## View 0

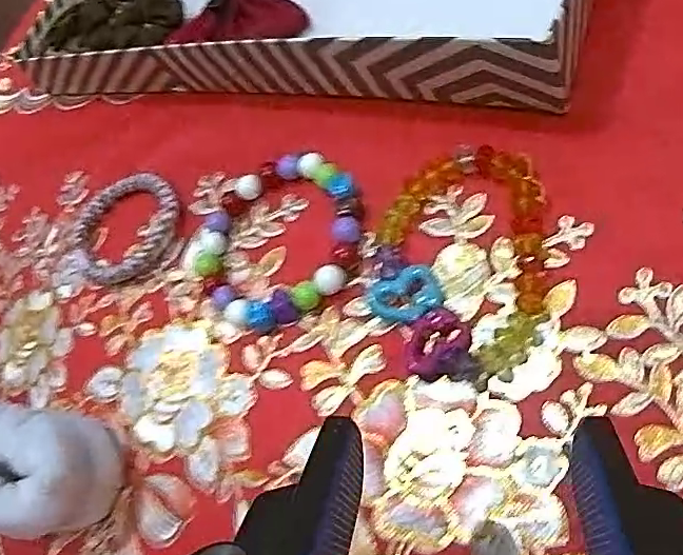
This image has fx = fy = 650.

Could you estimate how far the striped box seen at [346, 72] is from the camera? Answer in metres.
0.233 m

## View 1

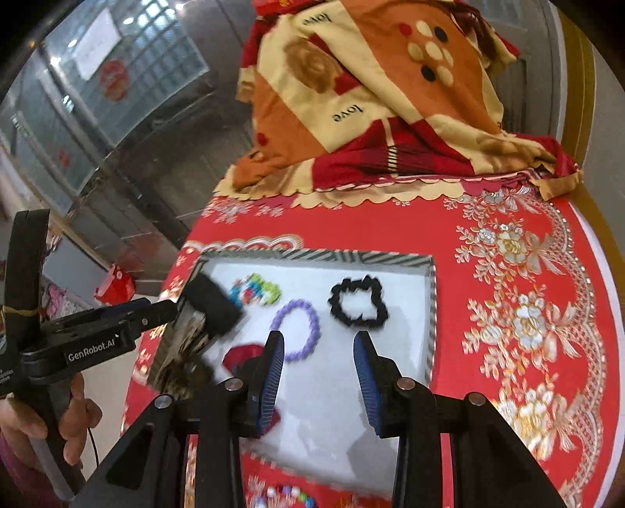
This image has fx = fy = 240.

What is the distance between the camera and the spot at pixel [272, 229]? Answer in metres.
0.385 m

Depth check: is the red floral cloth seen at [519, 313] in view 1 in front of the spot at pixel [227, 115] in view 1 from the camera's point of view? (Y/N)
Y

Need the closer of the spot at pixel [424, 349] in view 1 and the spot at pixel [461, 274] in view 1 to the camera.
the spot at pixel [424, 349] in view 1

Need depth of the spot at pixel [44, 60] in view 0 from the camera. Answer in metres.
0.325 m

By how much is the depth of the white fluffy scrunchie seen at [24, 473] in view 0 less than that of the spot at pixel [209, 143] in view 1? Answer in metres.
0.465 m

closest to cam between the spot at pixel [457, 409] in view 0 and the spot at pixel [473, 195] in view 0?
the spot at pixel [457, 409] in view 0

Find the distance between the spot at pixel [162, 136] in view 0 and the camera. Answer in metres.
0.299 m

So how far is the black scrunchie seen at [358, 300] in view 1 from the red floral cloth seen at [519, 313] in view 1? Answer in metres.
0.192 m

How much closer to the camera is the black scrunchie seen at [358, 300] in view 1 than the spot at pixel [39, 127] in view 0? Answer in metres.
0.103 m

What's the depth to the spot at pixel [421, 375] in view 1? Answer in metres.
0.199 m

